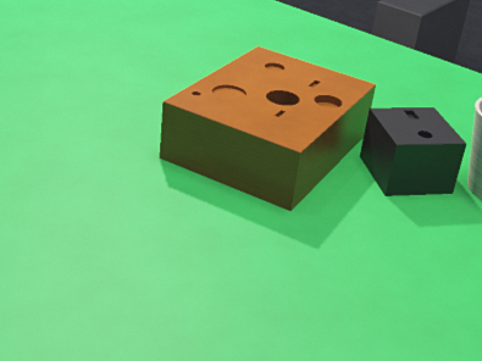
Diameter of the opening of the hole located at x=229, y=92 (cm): 3.1cm
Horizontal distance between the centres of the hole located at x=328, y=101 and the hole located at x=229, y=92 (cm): 9.0cm
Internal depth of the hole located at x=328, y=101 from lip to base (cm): 0.8cm
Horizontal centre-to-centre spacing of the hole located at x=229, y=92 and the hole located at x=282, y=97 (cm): 4.9cm
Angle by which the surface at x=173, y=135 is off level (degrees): 90°
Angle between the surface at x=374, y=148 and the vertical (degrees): 0°
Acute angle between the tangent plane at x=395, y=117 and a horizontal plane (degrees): 0°
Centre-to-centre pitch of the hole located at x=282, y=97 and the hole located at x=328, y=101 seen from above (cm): 4.2cm
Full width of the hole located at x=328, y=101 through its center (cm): 2.6cm
